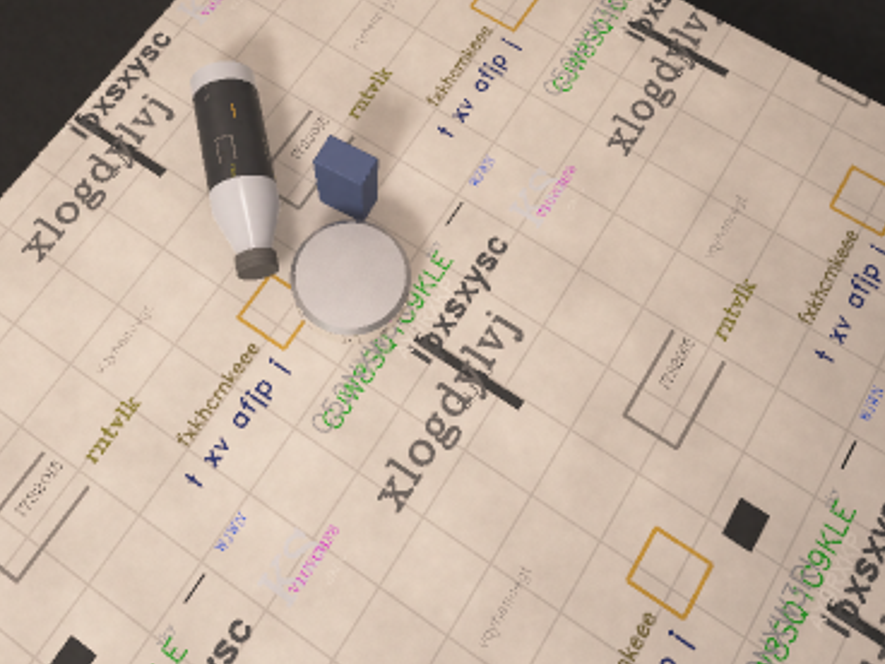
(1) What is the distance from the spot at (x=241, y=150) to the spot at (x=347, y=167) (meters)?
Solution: 0.082
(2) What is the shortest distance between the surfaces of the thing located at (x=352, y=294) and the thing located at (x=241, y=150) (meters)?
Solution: 0.009
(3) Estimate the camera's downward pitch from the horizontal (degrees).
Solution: 75
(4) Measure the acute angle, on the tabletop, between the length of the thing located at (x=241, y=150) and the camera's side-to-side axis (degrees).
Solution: 76
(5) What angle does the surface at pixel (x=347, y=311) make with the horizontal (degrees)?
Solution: 0
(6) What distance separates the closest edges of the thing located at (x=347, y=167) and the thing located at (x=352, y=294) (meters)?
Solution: 0.010
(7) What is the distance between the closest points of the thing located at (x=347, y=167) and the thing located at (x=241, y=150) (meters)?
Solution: 0.029
